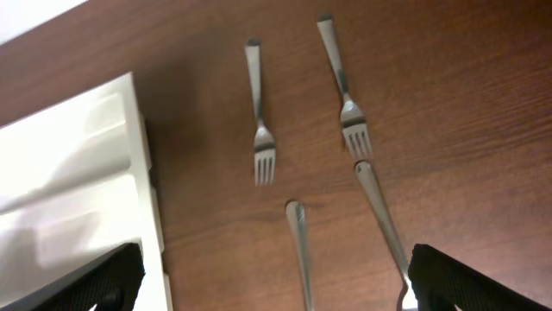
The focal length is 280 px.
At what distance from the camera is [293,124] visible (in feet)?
1.057

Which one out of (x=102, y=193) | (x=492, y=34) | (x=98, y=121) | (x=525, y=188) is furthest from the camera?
(x=98, y=121)

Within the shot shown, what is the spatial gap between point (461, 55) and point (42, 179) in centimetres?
55.3

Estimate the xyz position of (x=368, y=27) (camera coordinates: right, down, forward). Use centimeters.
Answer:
(11.1, -14.8, 32.4)

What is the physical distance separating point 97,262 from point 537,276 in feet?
1.075

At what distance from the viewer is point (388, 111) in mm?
298

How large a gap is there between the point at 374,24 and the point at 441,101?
4.58 inches

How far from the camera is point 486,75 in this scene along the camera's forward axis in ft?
0.924

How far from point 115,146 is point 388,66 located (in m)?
0.357

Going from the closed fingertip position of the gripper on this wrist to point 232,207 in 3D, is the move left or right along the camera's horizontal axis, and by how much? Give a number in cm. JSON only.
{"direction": "left", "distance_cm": 4.7}

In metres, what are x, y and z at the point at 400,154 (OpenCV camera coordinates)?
(0.130, 0.000, 0.286)

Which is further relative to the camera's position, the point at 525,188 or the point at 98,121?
the point at 98,121

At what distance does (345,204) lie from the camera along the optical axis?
0.951 feet

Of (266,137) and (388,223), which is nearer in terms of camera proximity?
(388,223)

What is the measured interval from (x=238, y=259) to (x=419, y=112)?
0.814 feet

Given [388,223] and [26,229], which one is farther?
[26,229]

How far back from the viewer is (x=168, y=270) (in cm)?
32.3

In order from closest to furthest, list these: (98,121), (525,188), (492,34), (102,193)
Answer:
(525,188), (492,34), (102,193), (98,121)

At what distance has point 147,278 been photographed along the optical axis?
0.276 m

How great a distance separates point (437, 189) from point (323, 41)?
8.11 inches

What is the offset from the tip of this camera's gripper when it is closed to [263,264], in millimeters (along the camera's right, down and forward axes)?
(-10, 83, 203)

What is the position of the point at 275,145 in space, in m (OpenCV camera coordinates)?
(0.002, -0.010, 0.322)

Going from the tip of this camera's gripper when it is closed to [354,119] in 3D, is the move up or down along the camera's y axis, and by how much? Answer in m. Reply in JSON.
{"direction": "up", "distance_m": 0.073}

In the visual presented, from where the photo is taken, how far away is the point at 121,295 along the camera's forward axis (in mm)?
83

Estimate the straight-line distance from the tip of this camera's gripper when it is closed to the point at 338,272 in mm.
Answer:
211

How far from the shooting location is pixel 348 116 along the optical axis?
0.308 meters

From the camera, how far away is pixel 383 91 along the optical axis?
0.998 feet
